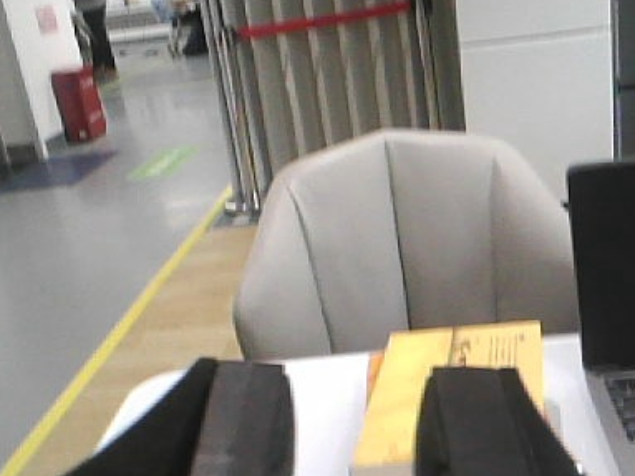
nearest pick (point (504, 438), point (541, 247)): point (504, 438)
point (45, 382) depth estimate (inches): 101.0
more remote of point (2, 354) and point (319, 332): point (2, 354)
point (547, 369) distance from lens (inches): 31.9
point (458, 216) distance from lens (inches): 44.2
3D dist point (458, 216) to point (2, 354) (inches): 84.4
